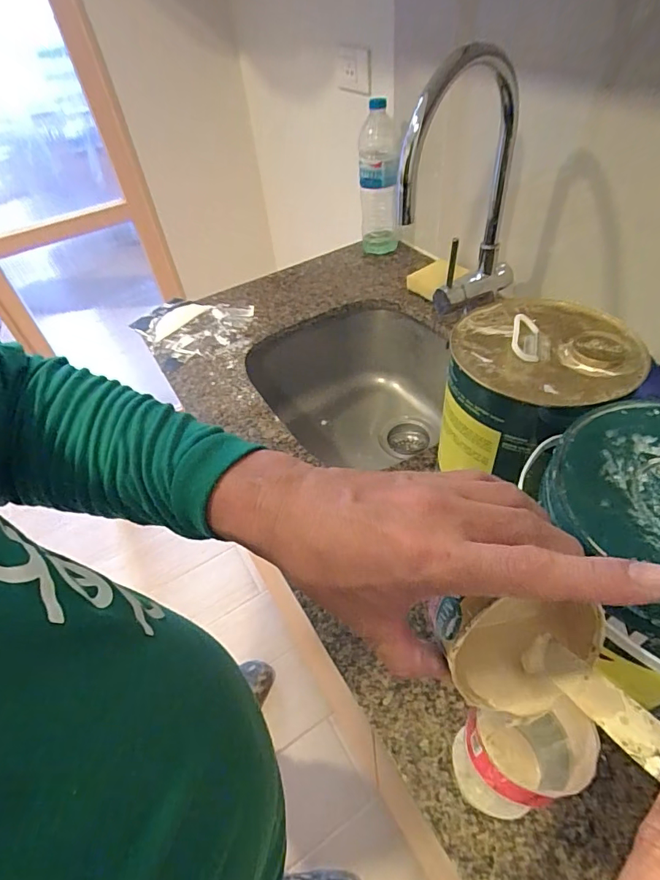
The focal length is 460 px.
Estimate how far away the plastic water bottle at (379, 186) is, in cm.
94.5
